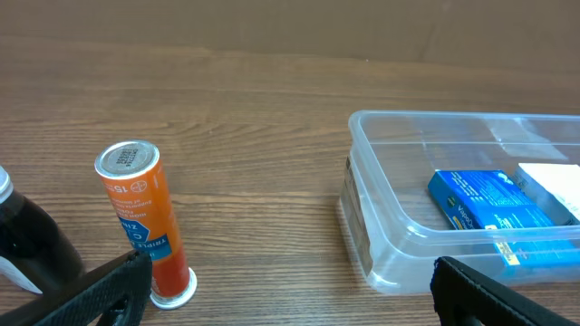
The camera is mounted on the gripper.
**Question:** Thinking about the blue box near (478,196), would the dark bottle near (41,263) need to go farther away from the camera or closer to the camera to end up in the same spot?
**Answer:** farther

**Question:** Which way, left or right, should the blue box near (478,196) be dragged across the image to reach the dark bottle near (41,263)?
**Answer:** left

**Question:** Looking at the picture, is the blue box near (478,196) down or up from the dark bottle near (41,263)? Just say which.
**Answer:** up

